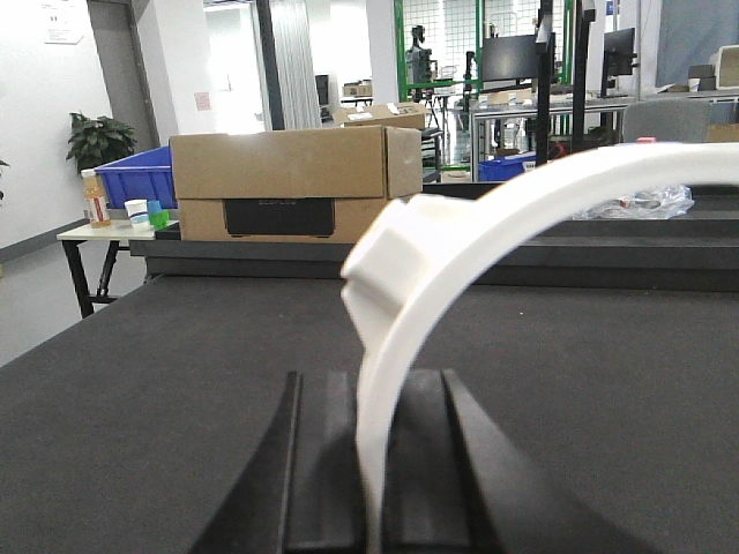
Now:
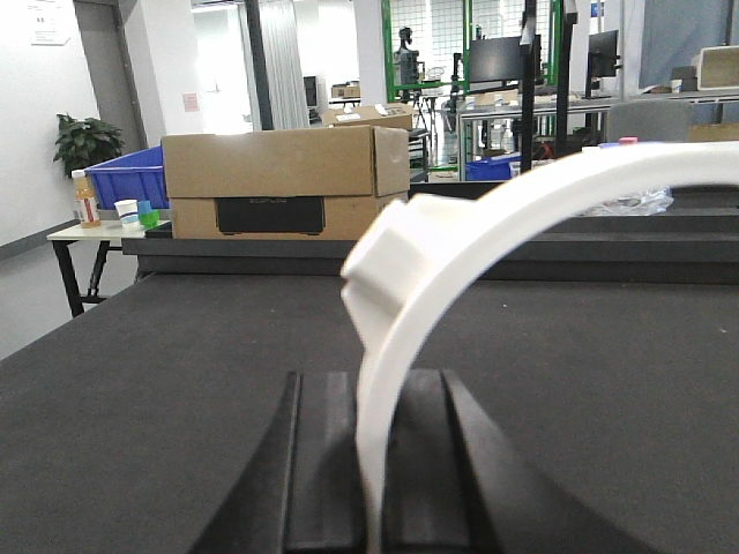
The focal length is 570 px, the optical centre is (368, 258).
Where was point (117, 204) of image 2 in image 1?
[127, 204]
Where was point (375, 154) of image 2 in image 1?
[387, 154]
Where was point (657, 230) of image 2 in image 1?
[679, 234]
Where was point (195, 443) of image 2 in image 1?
[199, 456]
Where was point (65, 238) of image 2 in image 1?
[74, 237]
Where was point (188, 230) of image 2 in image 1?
[197, 231]
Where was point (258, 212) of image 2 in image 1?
[266, 214]
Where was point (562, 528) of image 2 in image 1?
on the gripper
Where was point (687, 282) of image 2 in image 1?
[712, 289]
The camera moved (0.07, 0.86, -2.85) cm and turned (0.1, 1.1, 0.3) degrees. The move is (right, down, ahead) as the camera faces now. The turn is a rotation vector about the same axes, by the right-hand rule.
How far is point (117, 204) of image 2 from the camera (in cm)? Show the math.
Same point in image 1: (127, 204)
Lens distortion: small
With the camera's turn undone = (127, 204) rotated by (-0.1, -1.1, -0.3) degrees = (114, 206)
Shift in x = 114 − 117 = -3 px, too small to triangulate
Estimated depth ≈ 176.8 cm
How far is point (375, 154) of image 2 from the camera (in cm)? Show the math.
Same point in image 1: (387, 154)
Lens distortion: small
With the camera's turn undone = (387, 154) rotated by (-0.1, -1.1, -0.3) degrees = (376, 155)
Shift in x = 376 − 375 = 1 px, too small to triangulate
Estimated depth ≈ 106.3 cm
